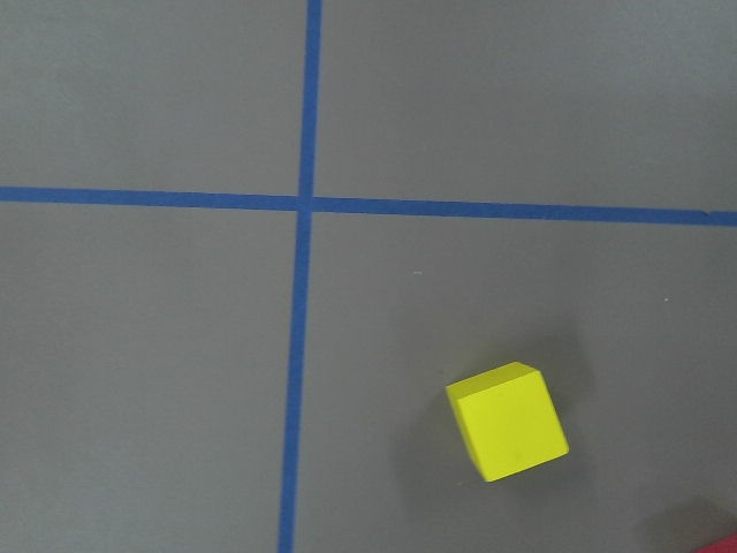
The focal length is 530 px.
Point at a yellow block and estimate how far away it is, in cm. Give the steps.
Position in the image: (508, 421)
Opposite edges: (489, 371), (525, 468)
Apparent size = sqrt((525 - 489)^2 + (468 - 371)^2) = 103 px
Real size ≈ 6.1 cm
Distance from the camera = focal length * real size / apparent size = 530 * 6.1 / 103 = 31.4 cm
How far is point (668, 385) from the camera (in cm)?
34.9
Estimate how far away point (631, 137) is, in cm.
35.7
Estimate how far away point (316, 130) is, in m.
0.358
